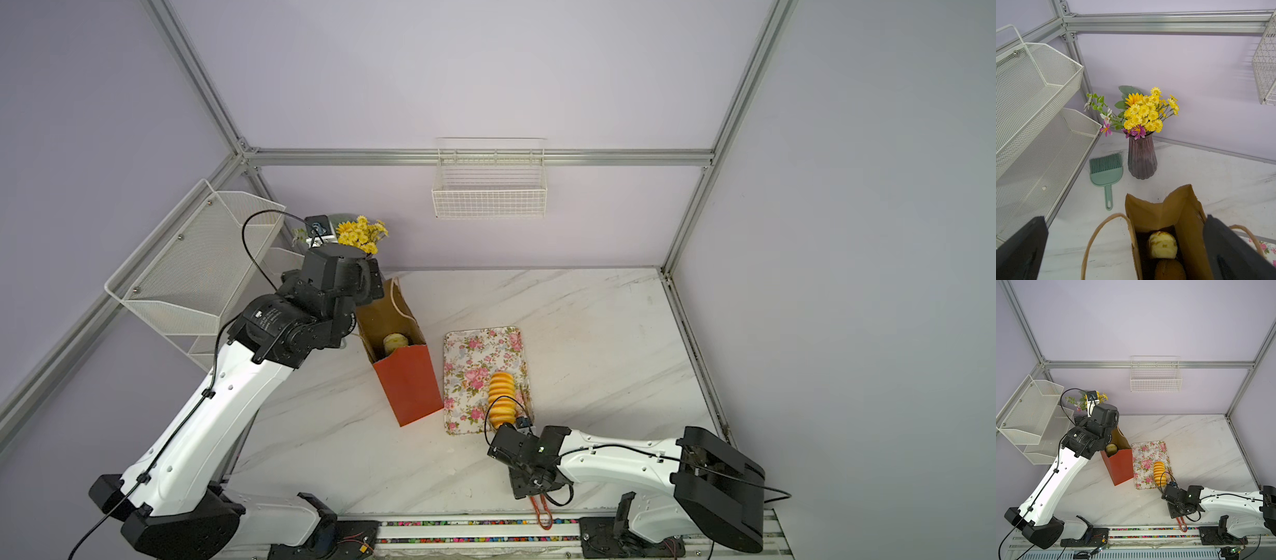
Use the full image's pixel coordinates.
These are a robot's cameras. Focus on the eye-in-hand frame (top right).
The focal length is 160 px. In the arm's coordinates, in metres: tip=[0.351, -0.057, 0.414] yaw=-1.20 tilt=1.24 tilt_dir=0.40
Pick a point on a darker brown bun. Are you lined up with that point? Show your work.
Darker brown bun: pixel (1170, 270)
Where the gripper would land if lowered vertically: (1141, 266)
Error right in the image ≈ 0.057 m
Error up in the image ≈ 0.013 m, after correcting for the viewing angle (in raw pixels, the point is below the landing spot)
Image right, in the arm's axes = (cos(yaw), sin(yaw)) = (cos(-1.20), sin(-1.20)) = (0.362, -0.932)
Image up, in the arm's axes = (-sin(yaw), cos(yaw)) = (0.932, 0.362)
Move = error right * image right + error up * image up = 0.057 * (0.362, -0.932) + 0.013 * (0.932, 0.362) = (0.033, -0.048) m
Goal = tip + move = (0.351, -0.057) + (0.033, -0.048) = (0.384, -0.105) m
Distance to move = sqrt(0.033^2 + (-0.048)^2) = 0.058 m
Lined up (within 0.02 m)? 0.058 >= 0.02, so no
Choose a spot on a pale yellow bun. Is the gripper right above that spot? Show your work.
Pale yellow bun: pixel (1163, 244)
Where the gripper would land if lowered vertically: (1141, 266)
Error right in the image ≈ 0.044 m
Error up in the image ≈ 0.053 m
Image right, in the arm's axes = (cos(yaw), sin(yaw)) = (cos(-1.20), sin(-1.20)) = (0.362, -0.932)
Image up, in the arm's axes = (-sin(yaw), cos(yaw)) = (0.932, 0.362)
Move = error right * image right + error up * image up = 0.044 * (0.362, -0.932) + 0.053 * (0.932, 0.362) = (0.065, -0.022) m
Goal = tip + move = (0.351, -0.057) + (0.065, -0.022) = (0.416, -0.079) m
Distance to move = sqrt(0.065^2 + (-0.022)^2) = 0.069 m
Lined up (within 0.02 m)? 0.069 >= 0.02, so no
